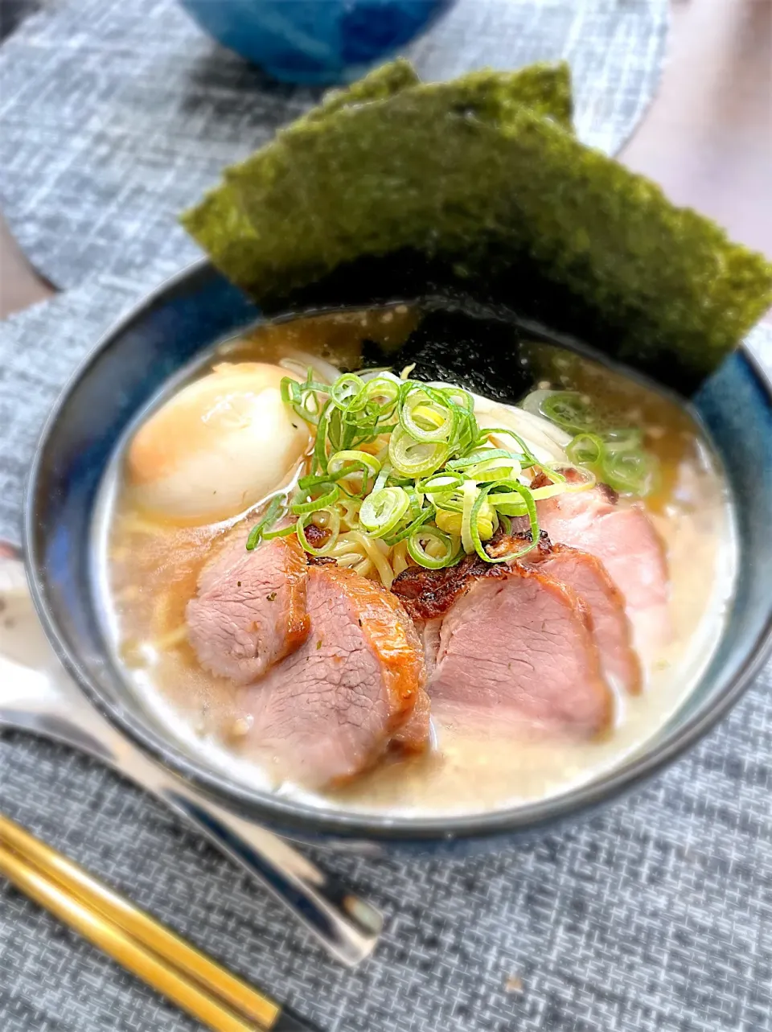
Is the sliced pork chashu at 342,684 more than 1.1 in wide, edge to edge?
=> Yes
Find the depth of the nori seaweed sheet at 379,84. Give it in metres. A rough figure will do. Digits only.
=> 0.30
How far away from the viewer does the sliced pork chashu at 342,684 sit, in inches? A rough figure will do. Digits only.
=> 10
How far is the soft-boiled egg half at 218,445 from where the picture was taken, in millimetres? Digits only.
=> 297
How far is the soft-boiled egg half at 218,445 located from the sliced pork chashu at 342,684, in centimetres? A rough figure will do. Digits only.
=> 7
